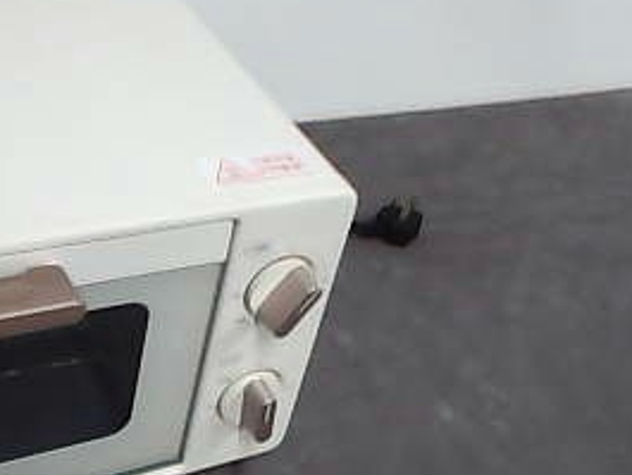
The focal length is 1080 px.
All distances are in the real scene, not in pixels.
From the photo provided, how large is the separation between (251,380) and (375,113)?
50.0 cm

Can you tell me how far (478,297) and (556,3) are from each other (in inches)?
13.86

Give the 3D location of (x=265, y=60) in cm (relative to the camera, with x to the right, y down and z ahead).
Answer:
(-4.2, -14.5, 90.4)

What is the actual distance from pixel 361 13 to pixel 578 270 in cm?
27.7

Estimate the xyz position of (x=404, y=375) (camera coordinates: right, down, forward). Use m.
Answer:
(0.058, 0.091, 0.714)

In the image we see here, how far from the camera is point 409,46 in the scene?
3.179 ft

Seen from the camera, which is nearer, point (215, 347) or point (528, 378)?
point (215, 347)

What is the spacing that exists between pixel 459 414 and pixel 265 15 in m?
0.366

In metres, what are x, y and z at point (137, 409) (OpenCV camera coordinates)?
(-0.087, 0.084, 0.521)

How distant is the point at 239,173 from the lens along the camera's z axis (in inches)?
19.10

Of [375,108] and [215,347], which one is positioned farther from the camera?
[375,108]

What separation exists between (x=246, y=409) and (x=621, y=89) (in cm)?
72.6

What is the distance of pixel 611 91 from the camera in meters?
1.137

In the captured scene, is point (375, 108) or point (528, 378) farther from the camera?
point (375, 108)

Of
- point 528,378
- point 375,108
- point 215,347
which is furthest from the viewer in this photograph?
point 375,108

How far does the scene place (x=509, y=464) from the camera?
26.32 inches

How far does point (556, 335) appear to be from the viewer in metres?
0.785

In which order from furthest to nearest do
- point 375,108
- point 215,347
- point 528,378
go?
point 375,108 → point 528,378 → point 215,347

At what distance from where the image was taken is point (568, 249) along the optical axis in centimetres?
87.9

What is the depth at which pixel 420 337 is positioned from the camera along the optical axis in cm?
74.9

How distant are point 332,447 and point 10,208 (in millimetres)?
289

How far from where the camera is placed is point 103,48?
0.552 m

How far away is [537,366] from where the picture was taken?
752 mm
